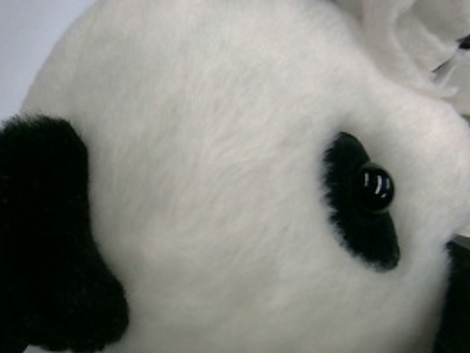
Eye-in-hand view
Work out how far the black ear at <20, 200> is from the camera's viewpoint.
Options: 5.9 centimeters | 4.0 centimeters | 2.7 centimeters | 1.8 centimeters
5.9 centimeters

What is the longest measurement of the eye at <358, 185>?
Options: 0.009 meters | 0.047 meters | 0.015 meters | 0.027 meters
0.027 meters

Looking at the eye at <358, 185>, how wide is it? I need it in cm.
1.1 centimeters

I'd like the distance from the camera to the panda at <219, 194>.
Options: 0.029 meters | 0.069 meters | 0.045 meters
0.069 meters

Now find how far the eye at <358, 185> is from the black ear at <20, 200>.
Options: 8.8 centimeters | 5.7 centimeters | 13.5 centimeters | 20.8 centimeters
5.7 centimeters

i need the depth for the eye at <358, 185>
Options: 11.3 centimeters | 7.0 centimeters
7.0 centimeters

